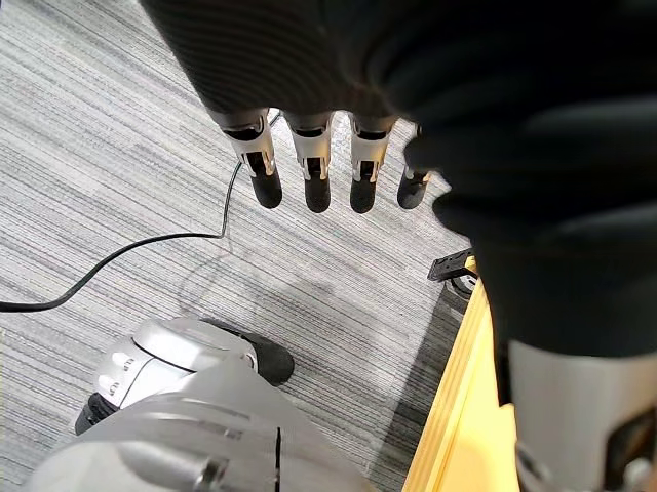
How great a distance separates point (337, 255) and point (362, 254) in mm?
58

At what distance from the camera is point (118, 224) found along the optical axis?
0.526m

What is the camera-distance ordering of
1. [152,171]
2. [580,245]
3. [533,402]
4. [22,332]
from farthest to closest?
[152,171]
[22,332]
[533,402]
[580,245]

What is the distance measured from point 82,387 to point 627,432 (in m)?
0.622

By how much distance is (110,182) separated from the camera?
0.535 meters

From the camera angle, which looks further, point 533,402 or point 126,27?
point 126,27

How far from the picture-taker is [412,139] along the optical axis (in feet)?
0.204

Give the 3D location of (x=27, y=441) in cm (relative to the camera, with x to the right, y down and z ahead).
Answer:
(-43.9, 26.8, 43.0)

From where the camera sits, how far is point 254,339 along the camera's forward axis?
0.543 m

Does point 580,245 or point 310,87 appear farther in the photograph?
point 310,87

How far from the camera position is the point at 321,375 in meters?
0.584

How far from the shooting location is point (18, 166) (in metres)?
0.497

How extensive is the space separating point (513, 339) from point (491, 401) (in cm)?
47.3

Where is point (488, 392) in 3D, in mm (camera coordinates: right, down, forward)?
(220, 202, 451)

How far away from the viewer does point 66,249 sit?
497 mm

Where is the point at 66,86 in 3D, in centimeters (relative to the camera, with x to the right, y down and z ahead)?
(-47.4, -29.2, 54.1)

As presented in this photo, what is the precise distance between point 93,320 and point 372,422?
0.513 metres

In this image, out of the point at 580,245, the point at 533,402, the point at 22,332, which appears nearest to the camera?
the point at 580,245

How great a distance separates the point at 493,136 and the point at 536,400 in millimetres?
55

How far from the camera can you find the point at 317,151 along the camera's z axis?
0.463 ft

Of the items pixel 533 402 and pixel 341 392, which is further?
pixel 341 392

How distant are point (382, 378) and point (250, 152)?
0.584m

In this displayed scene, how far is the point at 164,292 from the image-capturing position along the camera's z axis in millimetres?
530
